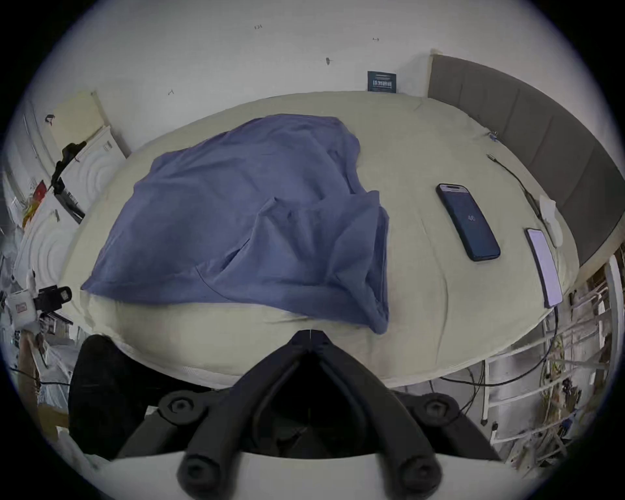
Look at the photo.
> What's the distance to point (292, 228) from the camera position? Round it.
Approximately 9 inches.
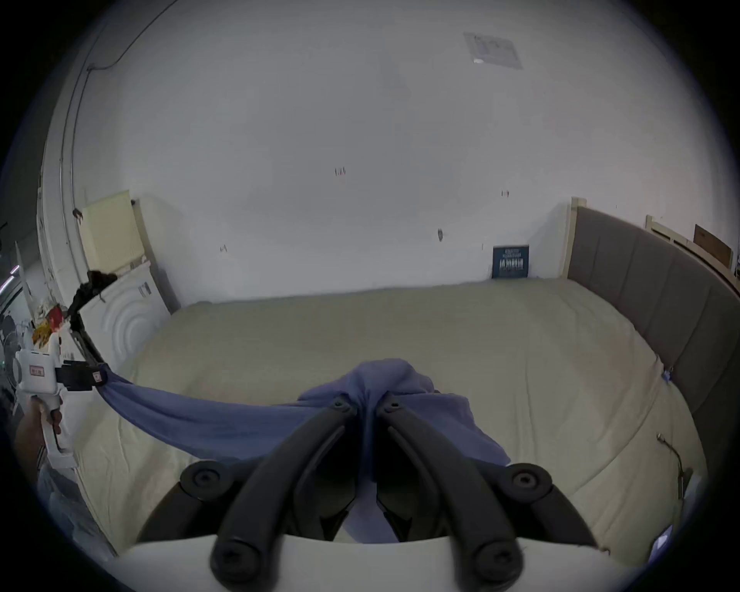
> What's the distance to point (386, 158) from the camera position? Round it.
Approximately 26 inches.
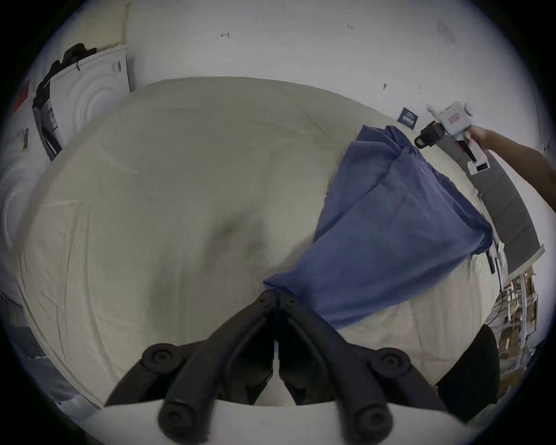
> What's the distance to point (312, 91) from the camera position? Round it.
Approximately 22 inches.
